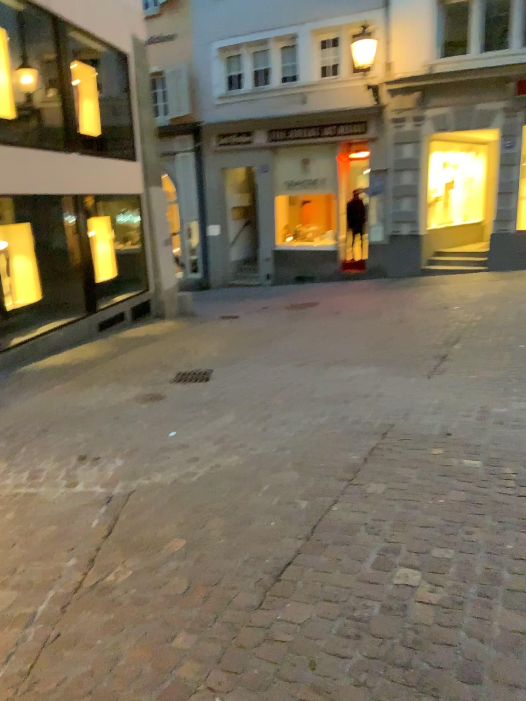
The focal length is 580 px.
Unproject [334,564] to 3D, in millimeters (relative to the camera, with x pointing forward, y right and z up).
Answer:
(2350, 292, -892)

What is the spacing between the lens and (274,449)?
372 centimetres

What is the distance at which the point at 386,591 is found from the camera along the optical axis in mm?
2125

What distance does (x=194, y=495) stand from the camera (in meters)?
3.15

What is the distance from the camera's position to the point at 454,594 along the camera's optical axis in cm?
206

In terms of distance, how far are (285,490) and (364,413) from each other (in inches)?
50.3

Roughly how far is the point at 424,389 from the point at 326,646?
117 inches

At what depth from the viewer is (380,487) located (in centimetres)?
298

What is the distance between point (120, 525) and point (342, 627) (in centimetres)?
133

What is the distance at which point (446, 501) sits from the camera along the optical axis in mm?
2750

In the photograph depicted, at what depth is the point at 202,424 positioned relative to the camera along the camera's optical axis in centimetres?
436

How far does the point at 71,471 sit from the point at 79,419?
3.59 feet

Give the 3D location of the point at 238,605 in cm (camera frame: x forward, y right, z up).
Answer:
(216, -9, -97)

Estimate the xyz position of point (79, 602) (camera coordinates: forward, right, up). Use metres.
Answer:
(2.29, -0.72, -1.02)

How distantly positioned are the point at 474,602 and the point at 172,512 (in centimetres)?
154

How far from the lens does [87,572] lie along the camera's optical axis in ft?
8.18

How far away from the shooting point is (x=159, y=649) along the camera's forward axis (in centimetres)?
199
